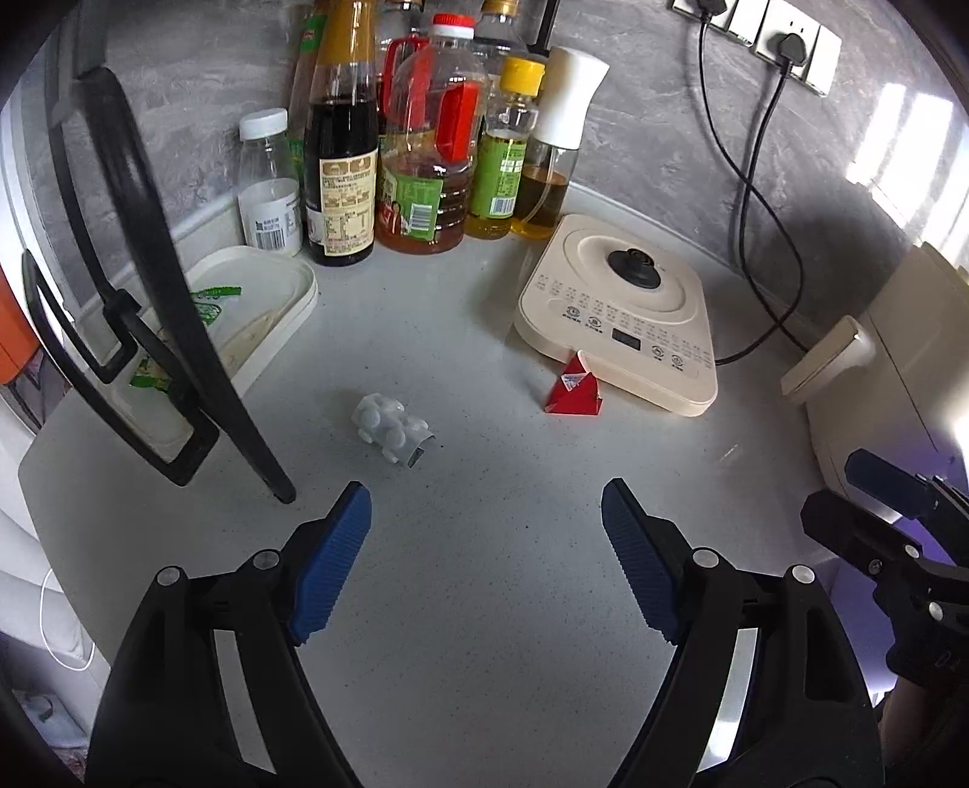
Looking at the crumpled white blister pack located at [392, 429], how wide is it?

26 millimetres

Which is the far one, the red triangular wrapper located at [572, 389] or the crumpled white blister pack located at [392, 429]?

the red triangular wrapper

